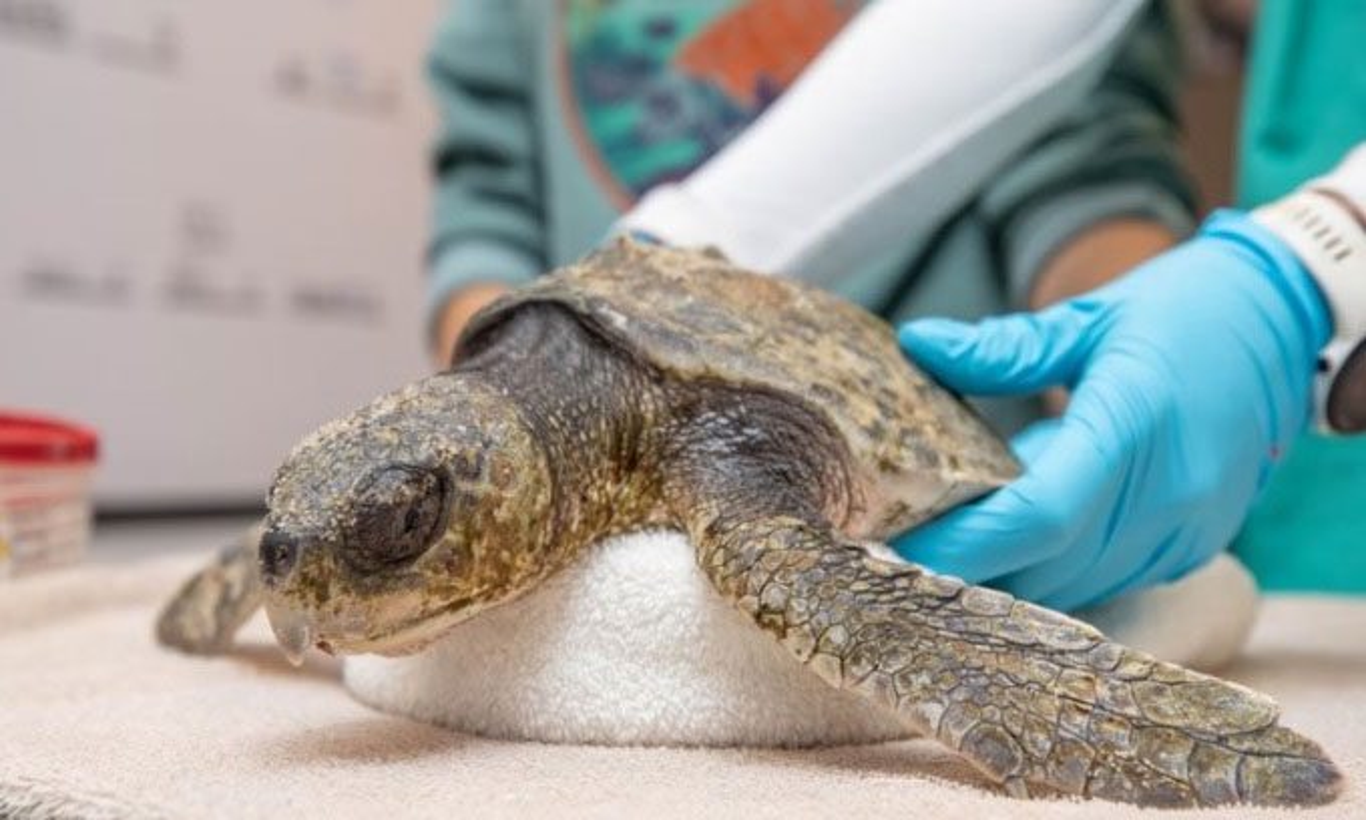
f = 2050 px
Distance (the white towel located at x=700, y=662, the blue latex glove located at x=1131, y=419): 16.9 cm
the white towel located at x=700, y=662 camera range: 57.3 cm
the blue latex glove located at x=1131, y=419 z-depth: 64.5 cm
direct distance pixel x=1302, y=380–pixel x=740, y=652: 24.8 cm
